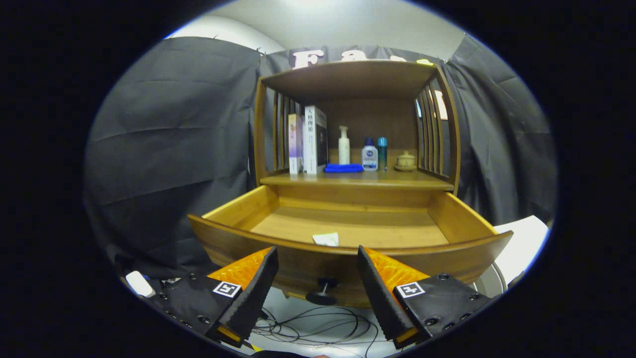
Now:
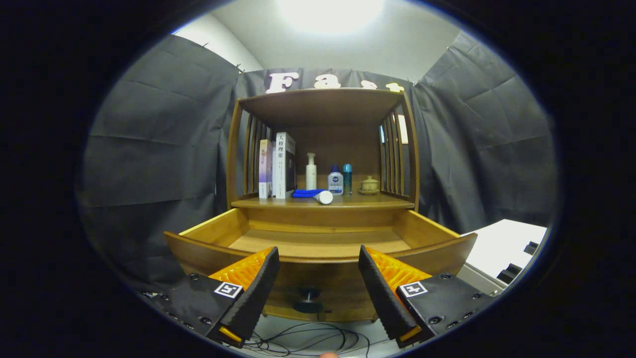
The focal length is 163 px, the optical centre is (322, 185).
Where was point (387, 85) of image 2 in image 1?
[418, 61]
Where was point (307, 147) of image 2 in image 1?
[339, 120]
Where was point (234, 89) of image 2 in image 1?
[258, 71]
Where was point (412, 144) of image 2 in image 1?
[452, 120]
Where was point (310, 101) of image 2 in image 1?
[338, 74]
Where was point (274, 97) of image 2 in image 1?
[298, 72]
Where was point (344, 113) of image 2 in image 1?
[376, 85]
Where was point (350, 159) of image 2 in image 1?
[385, 133]
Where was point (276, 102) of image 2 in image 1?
[301, 77]
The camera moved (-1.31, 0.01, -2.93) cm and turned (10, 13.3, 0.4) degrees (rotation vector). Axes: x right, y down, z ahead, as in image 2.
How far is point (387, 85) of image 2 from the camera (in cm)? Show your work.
In image 1: (418, 61)
Lens distortion: too large to triangulate
Depth ≈ 142.5 cm
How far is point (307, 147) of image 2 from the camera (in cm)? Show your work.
In image 1: (339, 120)
Lens distortion: too large to triangulate
Depth ≈ 76.0 cm
